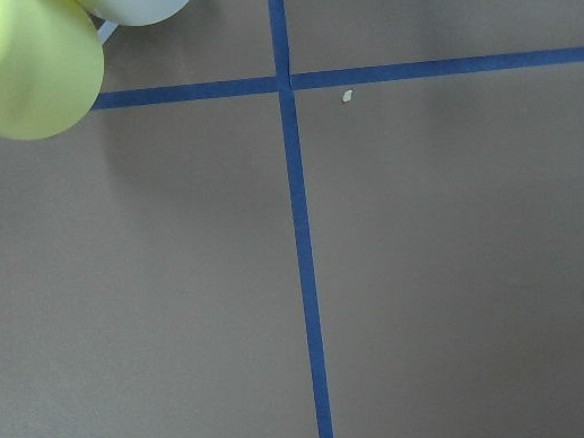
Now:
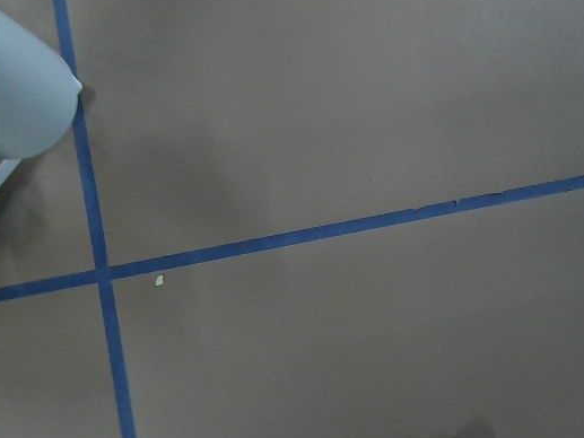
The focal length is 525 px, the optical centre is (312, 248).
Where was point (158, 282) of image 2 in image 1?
[346, 98]
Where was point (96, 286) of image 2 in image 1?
[277, 95]
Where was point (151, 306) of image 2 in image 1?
[336, 124]
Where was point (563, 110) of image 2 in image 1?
out of view
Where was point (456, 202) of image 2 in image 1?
out of view
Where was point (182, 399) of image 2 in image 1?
[362, 227]
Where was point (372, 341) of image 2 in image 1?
[563, 185]
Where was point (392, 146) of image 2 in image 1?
out of view
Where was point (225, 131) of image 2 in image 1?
out of view
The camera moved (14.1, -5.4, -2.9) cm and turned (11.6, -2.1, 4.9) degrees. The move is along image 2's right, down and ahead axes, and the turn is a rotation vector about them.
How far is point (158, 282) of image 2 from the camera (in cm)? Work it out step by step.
Same point in image 1: (346, 98)
Lens distortion: small
Corrected for the turn = (346, 98) rotated by (-11.6, 2.1, -4.9) degrees = (356, 205)
Disparity in x = 356 - 158 = 198 px
Pixels from centre = 356 - 312 = 44 px
Depth = (focal length * move right - pixels from centre * move ahead) / disparity = (525 * 14.1 - 44 * (-2.9)) / 198 = (7402.5 - (-127.6)) / 198 = 7530.1 / 198 = 38.0 cm
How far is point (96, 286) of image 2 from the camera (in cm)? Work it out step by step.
Same point in image 1: (277, 95)
Lens distortion: small
Corrected for the turn = (277, 95) rotated by (-11.6, 2.1, -4.9) degrees = (289, 208)
Disparity in x = 289 - 96 = 193 px
Pixels from centre = 289 - 312 = -23 px
Depth = (focal length * move right - pixels from centre * move ahead) / disparity = (525 * 14.1 - (-23) * (-2.9)) / 193 = (7402.5 - 66.7) / 193 = 7335.8 / 193 = 38.0 cm
